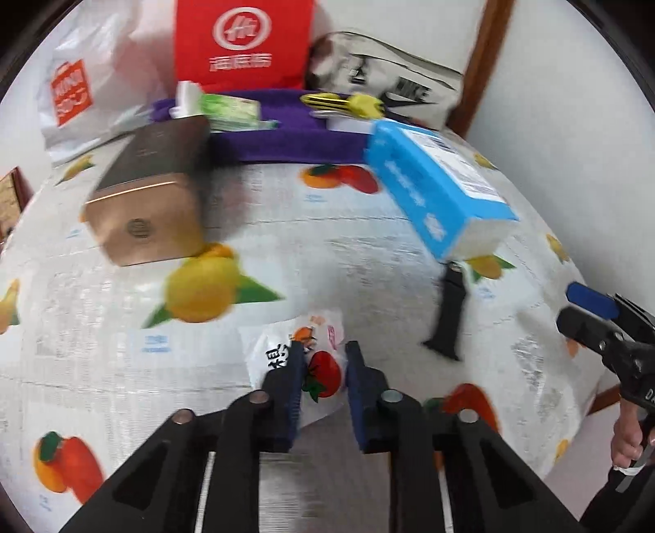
In this picture, how far from the camera is the spot at (275, 190)?
Approx. 21.2 cm.
For this image, is the camera closer to the spot at (124, 333) or not, when compared with the spot at (286, 165)?
Yes.
How far from the camera would you say the spot at (349, 127) is?
Approx. 27.9 cm.
how far the spot at (124, 333) from the spot at (232, 220)
Approx. 11.6 cm.
For this photo, is the spot at (232, 220) or the spot at (346, 454) closer to the camera?
The spot at (346, 454).
